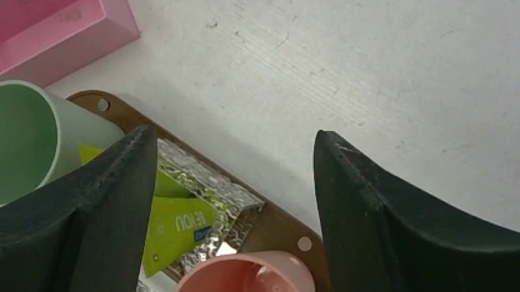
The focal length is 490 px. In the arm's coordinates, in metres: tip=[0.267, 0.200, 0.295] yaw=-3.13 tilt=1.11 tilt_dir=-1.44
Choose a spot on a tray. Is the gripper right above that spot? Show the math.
Tray: pixel (276, 230)
Going straight down, the gripper lands at: (321, 174)
Error right in the picture ≈ -0.035 m
Error up in the picture ≈ -0.046 m
Picture right, in the arm's axes = (cos(yaw), sin(yaw)) = (cos(-3.13), sin(-3.13)) = (-1.000, -0.012)
Picture up, in the arm's axes = (-sin(yaw), cos(yaw)) = (0.012, -1.000)
Move = error right × picture right + error up × picture up = -0.035 × (-1.000, -0.012) + (-0.046) × (0.012, -1.000) = (0.034, 0.046) m
Goal = tip + move = (0.267, 0.200) + (0.034, 0.046) = (0.301, 0.246) m
Distance to move = √(0.034² + 0.046²) = 0.057 m
Lined up (within 0.02 m)? 0.057 ≥ 0.02, so no
